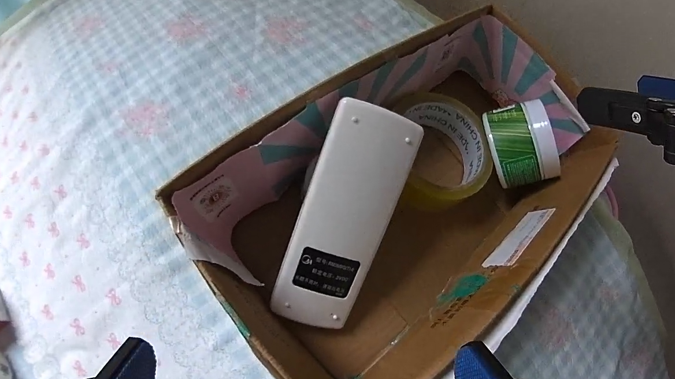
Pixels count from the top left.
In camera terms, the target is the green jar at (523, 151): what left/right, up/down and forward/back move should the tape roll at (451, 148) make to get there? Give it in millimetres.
36 to the right, then 16 down, then 67 back
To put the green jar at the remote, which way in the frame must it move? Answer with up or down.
down
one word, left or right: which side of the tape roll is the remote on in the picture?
left
